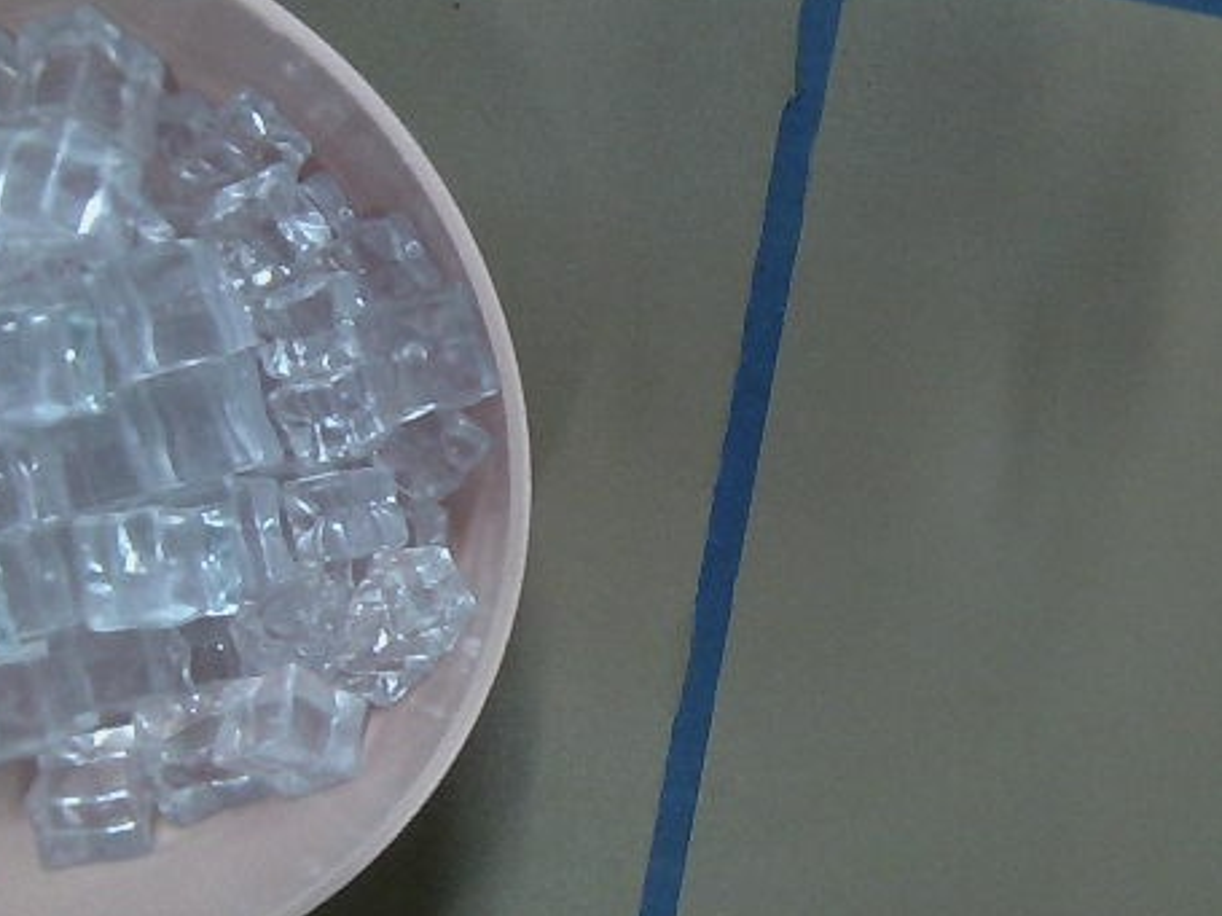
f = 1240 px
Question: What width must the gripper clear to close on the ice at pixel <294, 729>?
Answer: ~3.0 centimeters

